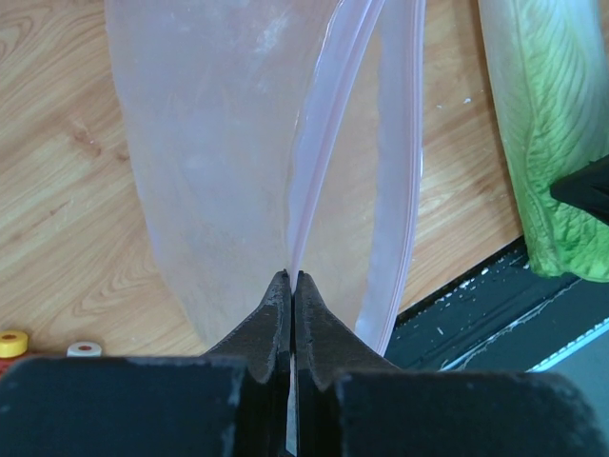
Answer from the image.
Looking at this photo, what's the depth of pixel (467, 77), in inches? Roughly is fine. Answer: The camera is 14 inches from pixel (467, 77).
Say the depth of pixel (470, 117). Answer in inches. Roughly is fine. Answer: Looks like 15 inches.
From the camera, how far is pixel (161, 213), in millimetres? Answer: 351 millimetres from the camera.
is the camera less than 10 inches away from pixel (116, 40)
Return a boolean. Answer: False
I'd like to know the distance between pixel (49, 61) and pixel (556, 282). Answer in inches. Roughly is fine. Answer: Just about 20 inches.
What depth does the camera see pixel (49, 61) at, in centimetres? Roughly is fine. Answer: 33 centimetres, roughly.
